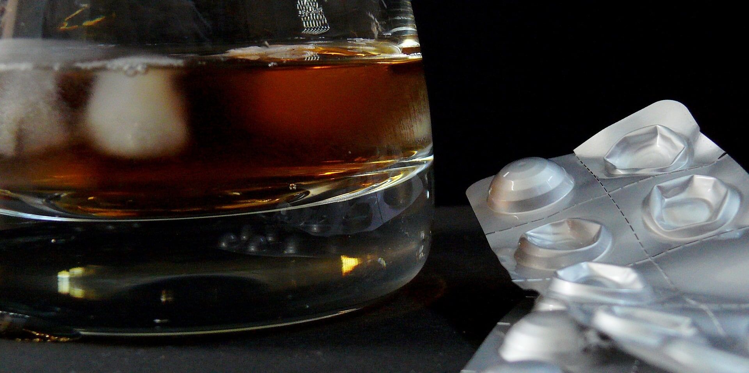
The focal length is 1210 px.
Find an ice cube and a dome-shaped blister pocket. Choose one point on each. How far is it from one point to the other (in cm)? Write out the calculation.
Ice cube: pixel (137, 114), depth ≈ 21.1 cm
Dome-shaped blister pocket: pixel (600, 284), depth ≈ 19.7 cm
Difference in the image plane ≈ 8.3 cm
Depth difference = 21.1 - 19.7 = 1.4 cm
Distance = sqrt(difference in the image plane^2 + depth difference^2) = sqrt(8.3^2 + 1.4^2) = 8.4 cm
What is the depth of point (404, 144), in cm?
23.7
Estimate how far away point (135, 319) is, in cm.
21.3
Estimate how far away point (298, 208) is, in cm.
21.6
